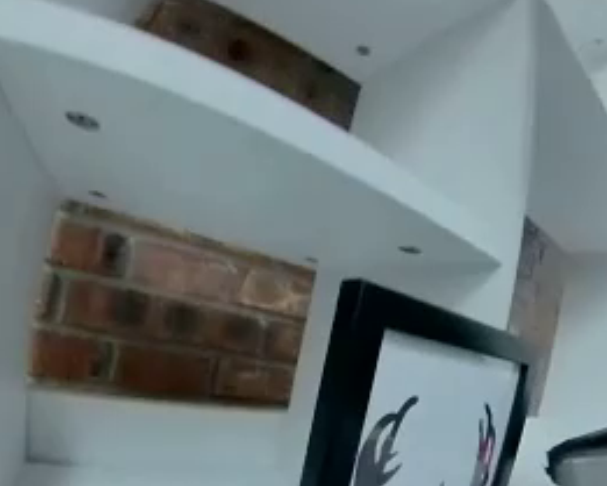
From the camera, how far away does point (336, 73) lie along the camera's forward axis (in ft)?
1.818

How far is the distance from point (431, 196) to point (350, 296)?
7.2cm

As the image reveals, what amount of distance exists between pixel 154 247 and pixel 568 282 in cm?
83.2

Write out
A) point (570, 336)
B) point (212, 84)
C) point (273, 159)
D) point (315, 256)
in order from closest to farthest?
point (212, 84) < point (273, 159) < point (315, 256) < point (570, 336)

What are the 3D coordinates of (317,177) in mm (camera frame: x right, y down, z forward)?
(6, -28, 156)

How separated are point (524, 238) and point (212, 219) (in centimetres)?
80.9

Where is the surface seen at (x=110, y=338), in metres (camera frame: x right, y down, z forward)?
(-0.223, 0.099, 0.374)

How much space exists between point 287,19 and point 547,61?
27.8 centimetres

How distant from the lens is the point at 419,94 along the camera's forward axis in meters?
0.330

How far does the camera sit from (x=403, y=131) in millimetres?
332

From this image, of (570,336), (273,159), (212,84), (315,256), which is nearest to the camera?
(212,84)

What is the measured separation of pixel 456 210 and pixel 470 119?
0.128 meters

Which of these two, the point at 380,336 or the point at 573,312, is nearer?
the point at 380,336

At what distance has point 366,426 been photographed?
0.126 meters

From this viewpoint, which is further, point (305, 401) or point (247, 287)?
point (247, 287)

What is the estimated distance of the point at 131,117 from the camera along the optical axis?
13.6 centimetres

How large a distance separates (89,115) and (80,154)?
0.202 feet

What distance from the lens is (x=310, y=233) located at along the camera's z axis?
250 mm

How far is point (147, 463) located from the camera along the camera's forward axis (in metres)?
0.297

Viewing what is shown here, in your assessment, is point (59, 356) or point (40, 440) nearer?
point (40, 440)

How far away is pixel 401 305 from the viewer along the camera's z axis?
135 mm

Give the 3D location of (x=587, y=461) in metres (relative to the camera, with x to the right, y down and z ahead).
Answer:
(0.161, 0.116, 0.134)

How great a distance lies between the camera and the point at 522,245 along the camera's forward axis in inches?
31.02
